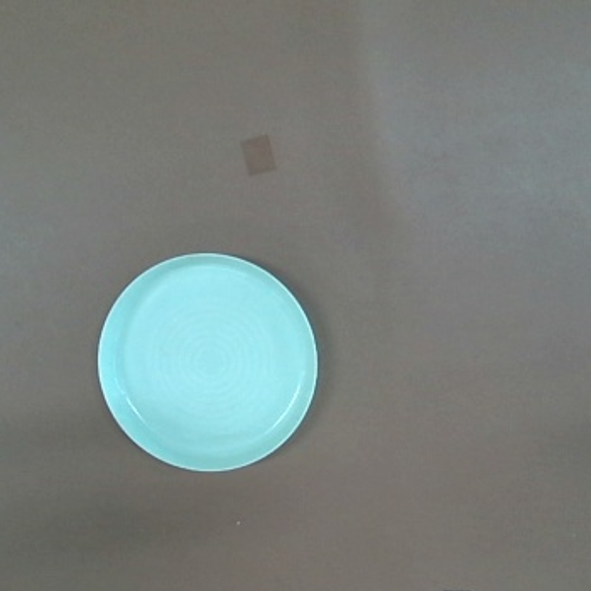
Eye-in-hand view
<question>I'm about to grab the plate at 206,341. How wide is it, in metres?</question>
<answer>My estimate is 0.186 metres.</answer>
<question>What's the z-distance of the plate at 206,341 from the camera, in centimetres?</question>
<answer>It's about 56.1 centimetres away.</answer>
